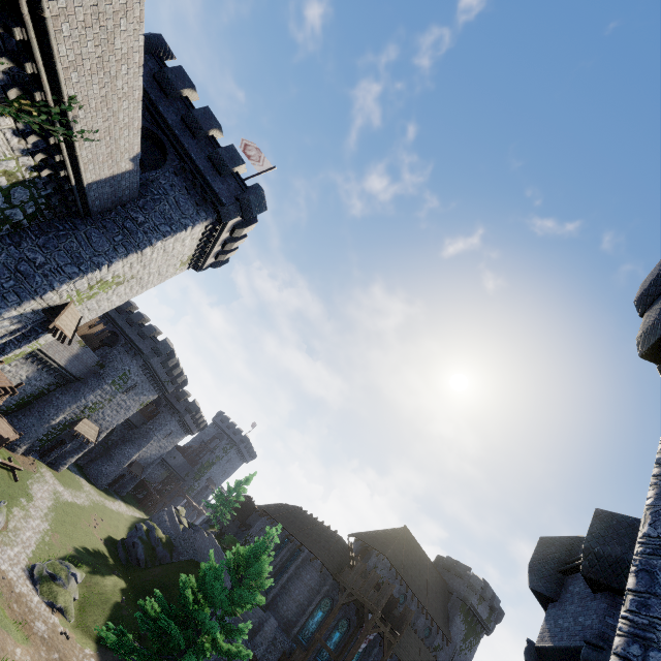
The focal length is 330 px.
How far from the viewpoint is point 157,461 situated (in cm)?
5909

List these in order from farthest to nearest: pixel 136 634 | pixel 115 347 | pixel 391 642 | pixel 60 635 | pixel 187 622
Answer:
pixel 115 347
pixel 391 642
pixel 136 634
pixel 60 635
pixel 187 622

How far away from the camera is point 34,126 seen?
1048cm

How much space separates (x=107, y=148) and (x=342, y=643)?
4268cm

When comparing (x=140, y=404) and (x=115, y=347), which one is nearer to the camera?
(x=115, y=347)

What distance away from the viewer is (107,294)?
21.1 meters

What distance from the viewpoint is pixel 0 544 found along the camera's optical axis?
20.9 m

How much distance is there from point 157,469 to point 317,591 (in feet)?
153

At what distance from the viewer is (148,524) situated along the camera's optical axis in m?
41.1

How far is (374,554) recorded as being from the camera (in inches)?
1566

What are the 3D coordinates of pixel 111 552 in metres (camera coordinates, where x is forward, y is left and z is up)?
(35.16, 23.35, -23.57)

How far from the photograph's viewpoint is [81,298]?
18.8 m

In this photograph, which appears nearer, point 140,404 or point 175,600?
point 175,600

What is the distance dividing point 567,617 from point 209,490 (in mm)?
84738

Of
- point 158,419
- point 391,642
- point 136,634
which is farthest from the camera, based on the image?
point 158,419

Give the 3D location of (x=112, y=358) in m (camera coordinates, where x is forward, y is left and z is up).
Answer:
(37.97, 25.09, -3.26)

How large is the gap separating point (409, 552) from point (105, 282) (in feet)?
150

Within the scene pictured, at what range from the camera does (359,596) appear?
28266 millimetres

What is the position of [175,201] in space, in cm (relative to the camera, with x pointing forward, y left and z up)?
(1903, 895, 740)

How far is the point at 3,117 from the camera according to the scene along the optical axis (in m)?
10.0

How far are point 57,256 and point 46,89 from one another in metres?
8.63

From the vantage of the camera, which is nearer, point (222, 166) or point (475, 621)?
point (222, 166)

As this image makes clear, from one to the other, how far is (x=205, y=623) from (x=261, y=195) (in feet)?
72.4
